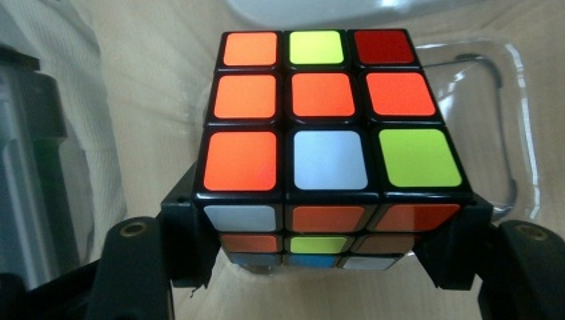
**Question:** Along the viewing direction, how far away is the point at <492, 39> (centimetres)? Answer in a sentence.
**Answer:** It's about 17.5 centimeters away.

**Question:** Along the viewing direction, how far away is the scrambled puzzle cube at <327, 134> (centimetres)? Answer in a sentence.
**Answer:** It's about 7.4 centimeters away.

**Question:** Along the viewing direction, how far away is the point at <285, 39> (centimetres)? Answer in a sentence.
**Answer:** It's about 9.2 centimeters away.

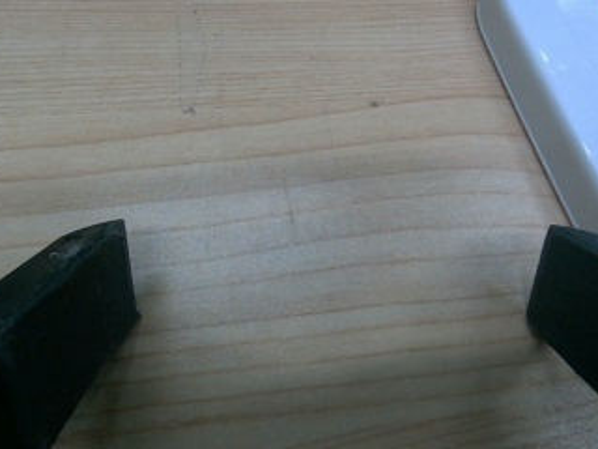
**Question:** Along the viewing direction, how far away is the point at <567, 202> (centimetres)? Answer in a sentence.
**Answer:** It's about 10.9 centimeters away.

**Question:** Along the viewing direction, how far away is the point at <309, 420> (centimetres)? Answer in a sentence.
**Answer:** It's about 8.7 centimeters away.

**Question:** Along the viewing direction, how far away is the point at <273, 275> (centimetres)? Answer in a sentence.
**Answer:** It's about 10.0 centimeters away.

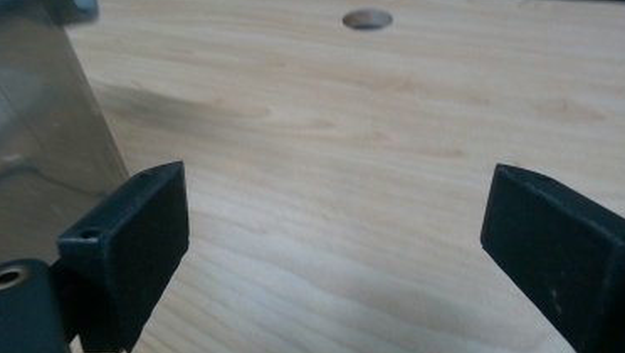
**Question:** Along the viewing direction, how far away is the point at <84, 239> (centimetres)? Answer in a sentence.
**Answer:** It's about 5.9 centimeters away.

**Question:** Along the viewing direction, how far away is the box wall at <19, 125> (centimetres)? Answer in a sentence.
**Answer:** It's about 14.3 centimeters away.

**Question:** Along the viewing direction, how far away is the point at <98, 274> (centimetres)? Answer in a sentence.
**Answer:** It's about 6.1 centimeters away.

